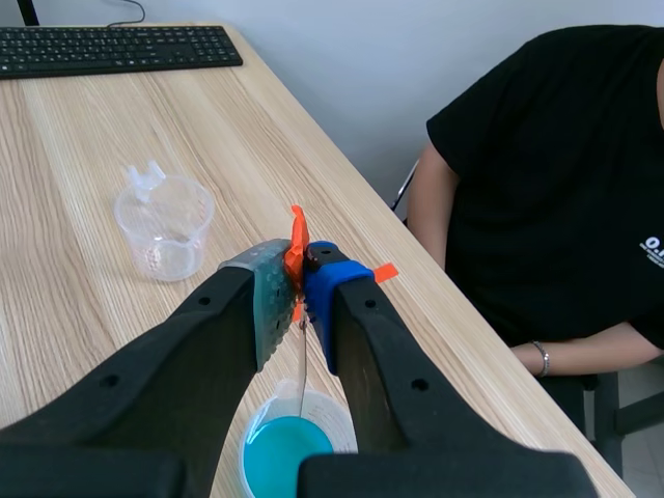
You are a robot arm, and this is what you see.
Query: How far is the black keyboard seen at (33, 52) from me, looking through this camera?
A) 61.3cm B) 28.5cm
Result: A
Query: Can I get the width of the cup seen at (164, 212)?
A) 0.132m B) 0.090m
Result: B
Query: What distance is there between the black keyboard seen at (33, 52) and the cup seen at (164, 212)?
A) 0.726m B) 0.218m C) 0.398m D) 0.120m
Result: C
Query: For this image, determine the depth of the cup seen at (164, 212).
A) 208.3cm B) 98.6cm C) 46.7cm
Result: C
